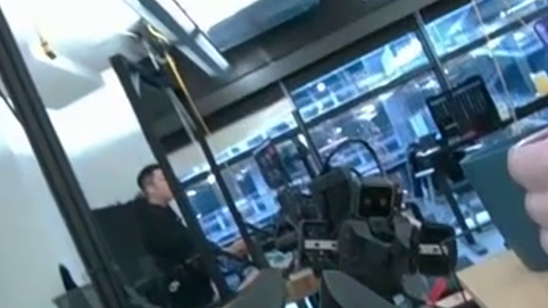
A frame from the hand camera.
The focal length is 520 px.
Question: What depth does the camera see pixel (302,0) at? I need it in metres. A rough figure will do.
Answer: 4.6

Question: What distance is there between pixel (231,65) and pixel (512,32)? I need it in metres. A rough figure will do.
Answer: 2.4

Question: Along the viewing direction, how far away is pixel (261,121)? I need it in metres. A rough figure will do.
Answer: 4.7

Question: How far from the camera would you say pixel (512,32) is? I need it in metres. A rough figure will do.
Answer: 4.5

